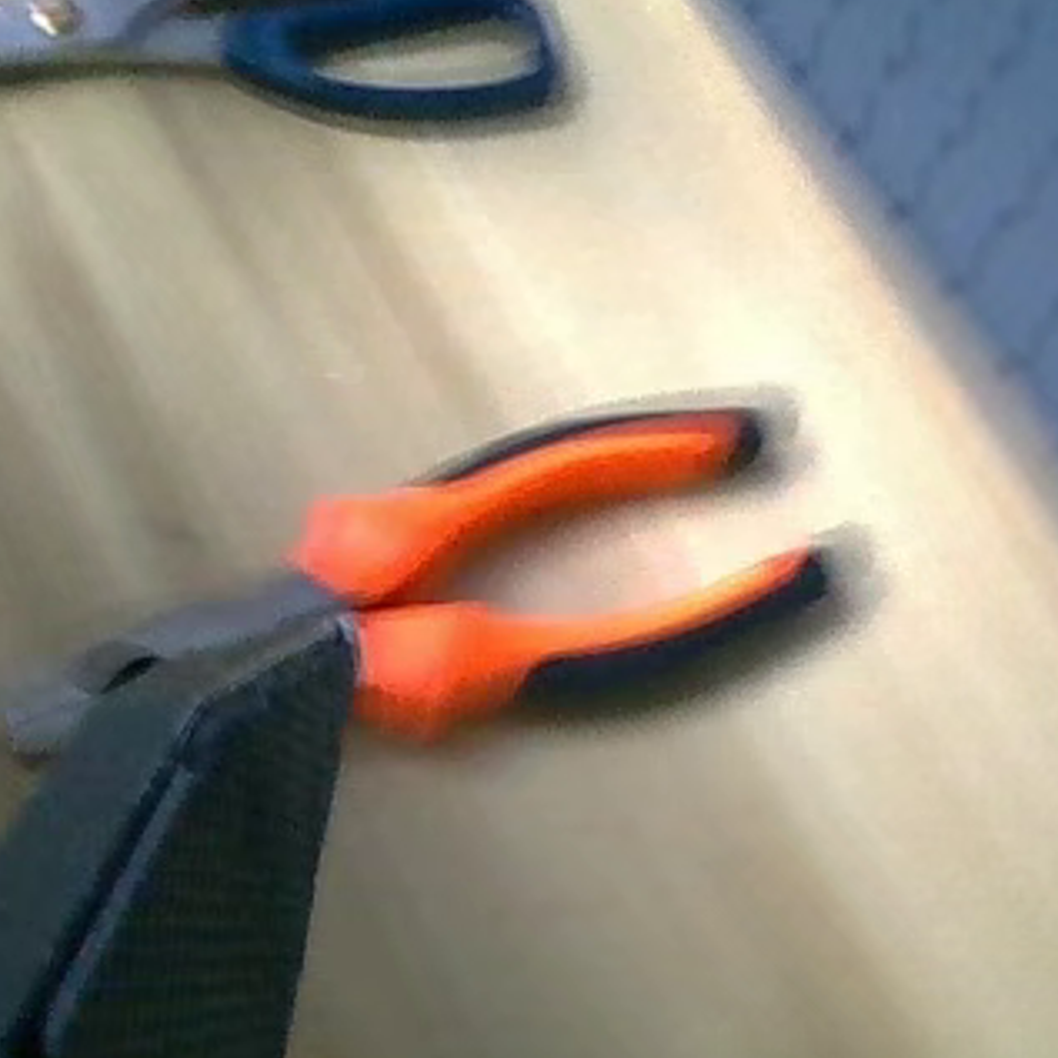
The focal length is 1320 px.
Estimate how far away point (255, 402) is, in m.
0.250
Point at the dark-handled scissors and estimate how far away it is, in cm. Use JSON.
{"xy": [268, 15], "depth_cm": 29.2}
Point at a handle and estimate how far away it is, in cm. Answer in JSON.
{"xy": [378, 549], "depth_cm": 22.5}
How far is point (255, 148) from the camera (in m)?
0.281
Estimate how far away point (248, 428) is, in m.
0.246
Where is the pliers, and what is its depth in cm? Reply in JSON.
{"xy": [445, 665], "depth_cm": 21.9}
